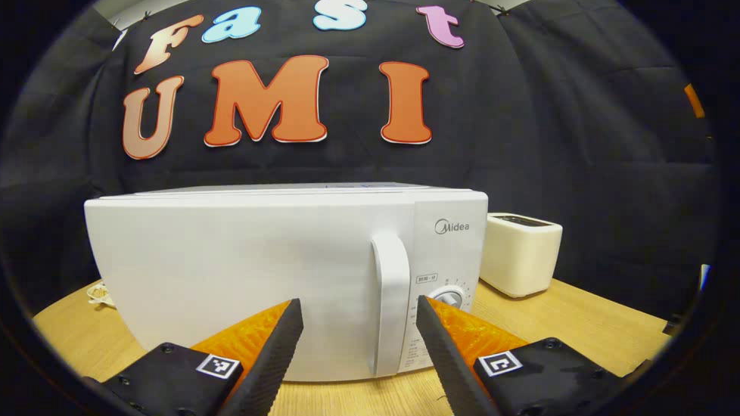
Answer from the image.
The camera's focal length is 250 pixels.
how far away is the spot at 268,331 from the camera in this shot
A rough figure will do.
10 cm.
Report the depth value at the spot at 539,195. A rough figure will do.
86 cm.
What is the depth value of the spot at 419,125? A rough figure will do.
72 cm.
